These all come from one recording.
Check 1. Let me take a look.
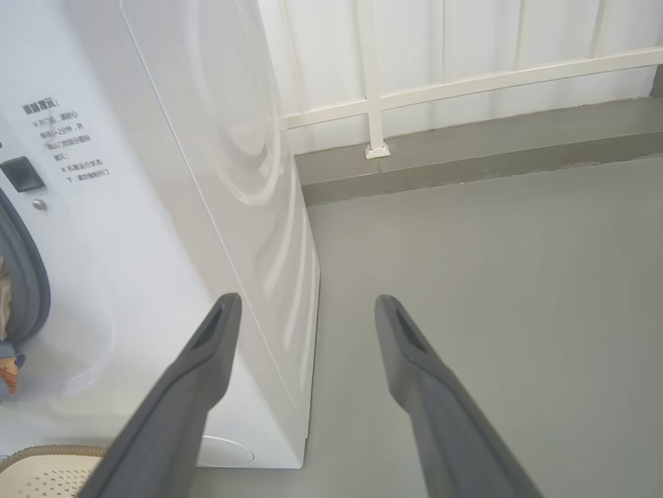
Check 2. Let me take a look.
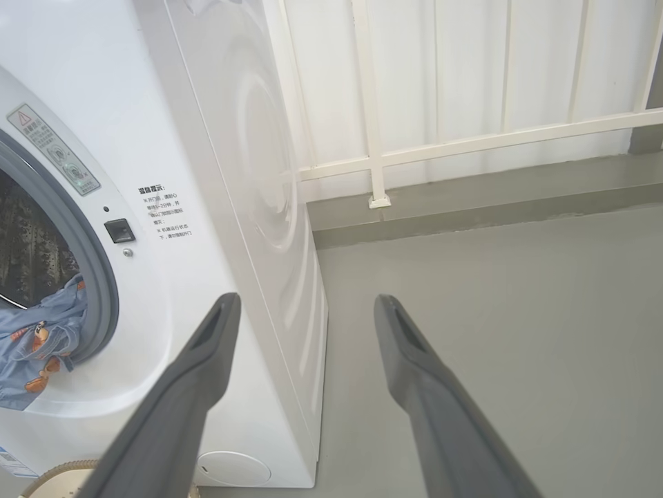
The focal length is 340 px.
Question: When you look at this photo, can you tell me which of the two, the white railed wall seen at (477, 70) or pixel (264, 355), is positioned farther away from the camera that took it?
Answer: the white railed wall seen at (477, 70)

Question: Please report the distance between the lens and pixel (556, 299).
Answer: 793 mm

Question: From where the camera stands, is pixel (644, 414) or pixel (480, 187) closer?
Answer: pixel (644, 414)

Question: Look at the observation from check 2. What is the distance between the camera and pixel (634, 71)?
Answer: 1051 mm

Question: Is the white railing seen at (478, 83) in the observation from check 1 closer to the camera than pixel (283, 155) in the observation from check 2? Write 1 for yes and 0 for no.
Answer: 0

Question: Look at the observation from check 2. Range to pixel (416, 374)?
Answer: 78 mm

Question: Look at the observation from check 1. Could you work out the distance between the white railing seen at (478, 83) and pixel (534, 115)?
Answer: 257 mm

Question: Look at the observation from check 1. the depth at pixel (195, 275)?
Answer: 235 mm

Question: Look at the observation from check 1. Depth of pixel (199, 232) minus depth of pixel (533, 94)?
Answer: -907 mm

